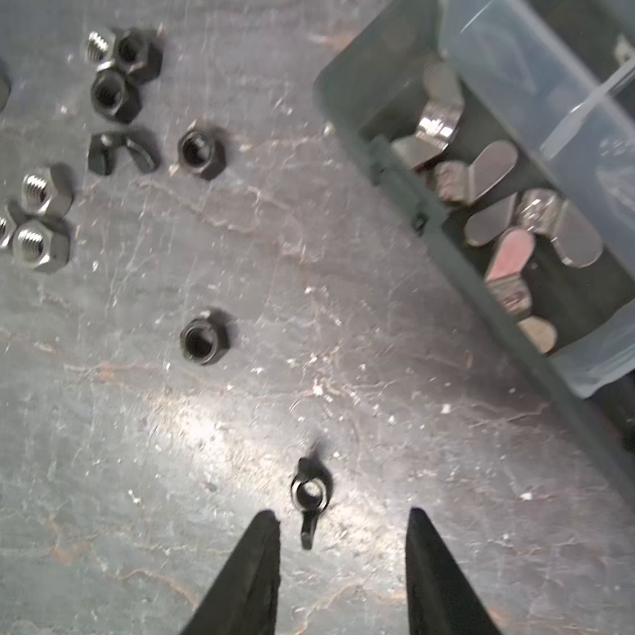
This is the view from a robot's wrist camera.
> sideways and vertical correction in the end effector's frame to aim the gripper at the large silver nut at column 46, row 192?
left by 6.6 inches, up by 2.2 inches
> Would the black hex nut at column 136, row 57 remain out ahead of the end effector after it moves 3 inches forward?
yes
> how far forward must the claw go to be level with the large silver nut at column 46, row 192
roughly 6.2 inches
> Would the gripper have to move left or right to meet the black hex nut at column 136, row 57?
left
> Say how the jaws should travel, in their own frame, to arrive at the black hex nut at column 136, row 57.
left by 4.6 inches, up by 4.7 inches, forward by 7.2 inches
